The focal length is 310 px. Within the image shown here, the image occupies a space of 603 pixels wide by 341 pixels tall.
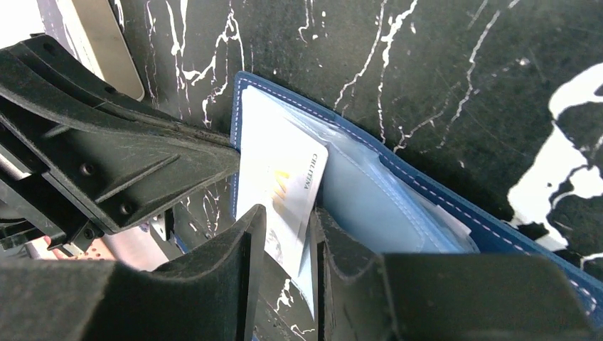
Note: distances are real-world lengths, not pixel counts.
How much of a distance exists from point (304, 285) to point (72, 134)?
142mm

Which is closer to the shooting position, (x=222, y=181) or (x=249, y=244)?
(x=249, y=244)

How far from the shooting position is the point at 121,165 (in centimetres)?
16.6

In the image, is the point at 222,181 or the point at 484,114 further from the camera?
the point at 222,181

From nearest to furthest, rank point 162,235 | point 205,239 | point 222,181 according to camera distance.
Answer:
point 222,181
point 205,239
point 162,235

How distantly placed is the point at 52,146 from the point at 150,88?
0.118 m

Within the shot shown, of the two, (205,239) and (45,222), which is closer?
(45,222)

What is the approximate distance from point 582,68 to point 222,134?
155 mm

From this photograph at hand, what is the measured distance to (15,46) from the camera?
144 millimetres

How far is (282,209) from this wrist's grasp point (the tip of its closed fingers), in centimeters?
0.7

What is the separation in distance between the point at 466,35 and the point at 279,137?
82mm

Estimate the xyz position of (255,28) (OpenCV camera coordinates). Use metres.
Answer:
(-0.022, -0.069, 0.146)

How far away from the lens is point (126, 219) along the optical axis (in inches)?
6.93

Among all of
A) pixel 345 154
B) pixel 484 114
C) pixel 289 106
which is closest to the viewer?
pixel 484 114

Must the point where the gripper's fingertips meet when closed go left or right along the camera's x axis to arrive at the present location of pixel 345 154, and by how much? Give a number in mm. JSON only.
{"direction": "right", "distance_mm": 25}

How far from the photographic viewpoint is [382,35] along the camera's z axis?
0.105 metres

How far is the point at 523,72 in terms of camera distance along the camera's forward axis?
0.269ft

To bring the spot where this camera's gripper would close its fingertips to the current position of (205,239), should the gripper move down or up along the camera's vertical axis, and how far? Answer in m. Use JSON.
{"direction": "down", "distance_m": 0.043}

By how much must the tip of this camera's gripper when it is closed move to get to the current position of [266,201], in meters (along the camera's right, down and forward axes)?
(-0.011, -0.003, 0.016)

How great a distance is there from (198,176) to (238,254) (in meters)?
0.103

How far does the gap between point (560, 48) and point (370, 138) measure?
0.198ft

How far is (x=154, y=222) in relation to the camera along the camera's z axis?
1.159ft

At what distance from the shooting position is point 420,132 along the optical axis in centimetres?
10.7

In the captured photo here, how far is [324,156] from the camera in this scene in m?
0.126

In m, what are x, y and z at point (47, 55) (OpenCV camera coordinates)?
(-0.129, -0.060, 0.155)

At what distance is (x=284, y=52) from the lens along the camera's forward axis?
138 mm

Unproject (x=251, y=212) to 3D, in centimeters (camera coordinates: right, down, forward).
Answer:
(-2.1, 1.6, 12.8)
